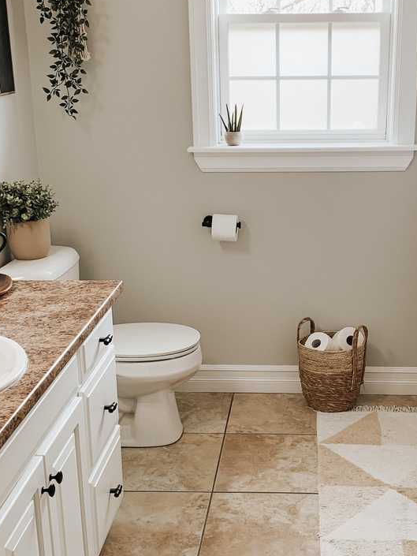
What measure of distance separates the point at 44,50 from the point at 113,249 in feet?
2.90

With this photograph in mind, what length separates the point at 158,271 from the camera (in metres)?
3.84

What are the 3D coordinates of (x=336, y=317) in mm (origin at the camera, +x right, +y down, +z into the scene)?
(581, 179, 3808)

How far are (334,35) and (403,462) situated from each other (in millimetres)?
1785

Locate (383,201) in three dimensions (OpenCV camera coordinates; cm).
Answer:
(76, -33, 362)

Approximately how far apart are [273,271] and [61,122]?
3.67ft

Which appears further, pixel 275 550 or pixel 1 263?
pixel 1 263

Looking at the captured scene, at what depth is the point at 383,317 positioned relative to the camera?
377cm

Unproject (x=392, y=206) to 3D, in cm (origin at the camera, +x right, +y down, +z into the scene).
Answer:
(80, -31, 362)

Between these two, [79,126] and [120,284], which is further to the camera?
[79,126]

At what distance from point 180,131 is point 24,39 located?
73cm

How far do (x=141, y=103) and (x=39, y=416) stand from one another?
195 cm

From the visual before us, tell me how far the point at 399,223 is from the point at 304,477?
47.2 inches

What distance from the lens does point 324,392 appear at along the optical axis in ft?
11.9

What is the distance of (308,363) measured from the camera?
11.9 ft

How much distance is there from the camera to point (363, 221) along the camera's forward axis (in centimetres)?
366

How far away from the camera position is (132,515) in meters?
2.96

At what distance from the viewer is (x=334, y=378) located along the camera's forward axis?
3.59m

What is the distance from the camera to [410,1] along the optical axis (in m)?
3.39

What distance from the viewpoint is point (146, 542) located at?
280 cm
